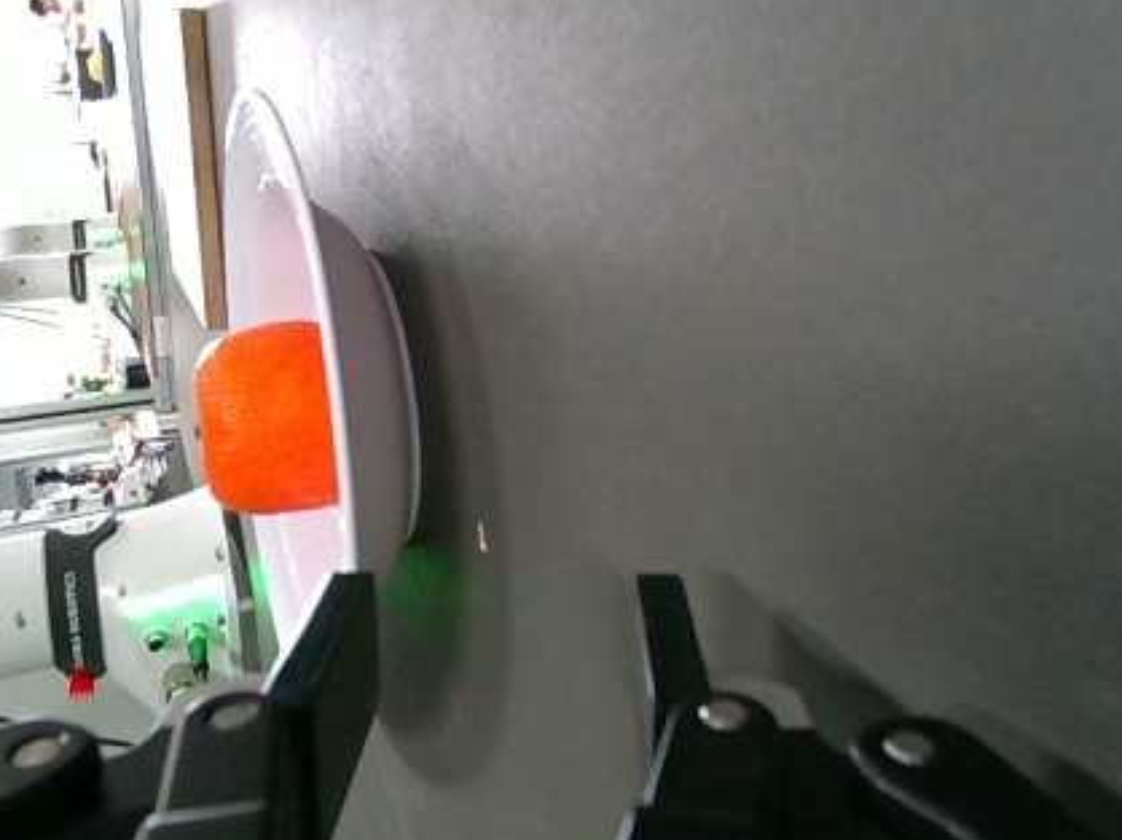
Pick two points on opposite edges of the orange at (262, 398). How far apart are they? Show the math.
Physical size ≈ 6.1 cm
Endpoints: (254, 324), (276, 514)
Size in pixels = √((276 - 254)² + (514 - 324)²) = 191 px
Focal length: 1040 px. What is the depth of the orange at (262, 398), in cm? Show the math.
Depth = focal length · physical size / size in pixels = 1040 · 6.1 / 191 = 33.2 cm
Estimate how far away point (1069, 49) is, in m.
0.099
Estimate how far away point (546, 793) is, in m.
0.241
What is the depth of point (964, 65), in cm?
11.0
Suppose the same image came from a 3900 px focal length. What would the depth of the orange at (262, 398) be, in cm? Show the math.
Depth = focal length · physical size / size in pixels = 3900 · 6.1 / 191 = 124.6 cm
